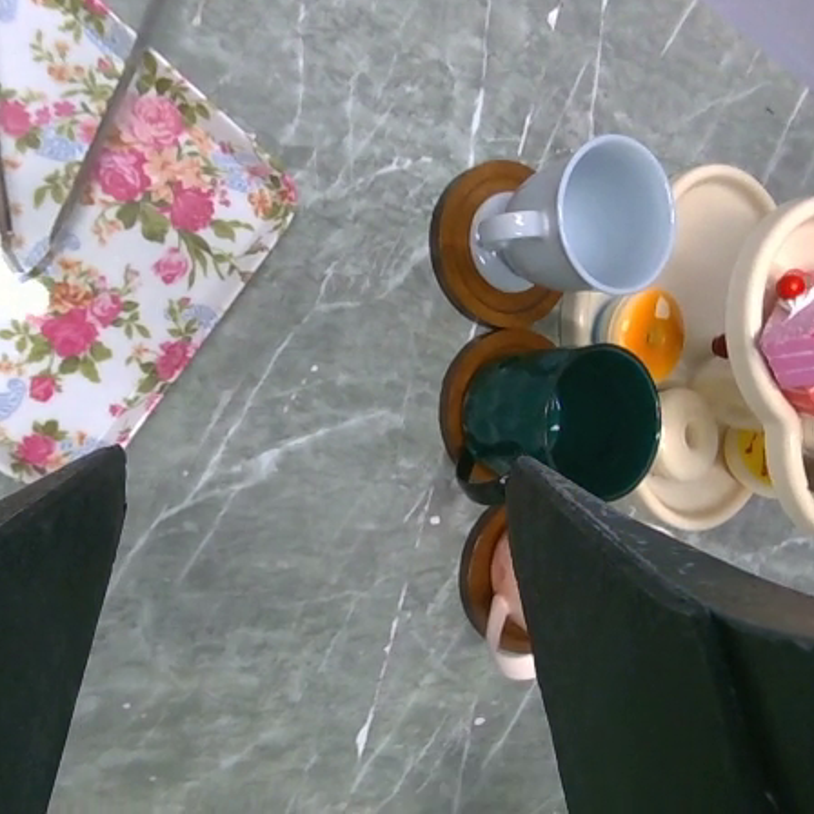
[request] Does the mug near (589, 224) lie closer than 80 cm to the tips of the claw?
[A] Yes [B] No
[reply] [A] Yes
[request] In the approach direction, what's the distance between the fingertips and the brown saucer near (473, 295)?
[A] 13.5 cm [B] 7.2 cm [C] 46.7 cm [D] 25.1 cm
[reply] [D] 25.1 cm
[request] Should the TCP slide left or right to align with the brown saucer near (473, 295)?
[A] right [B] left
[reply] [A] right
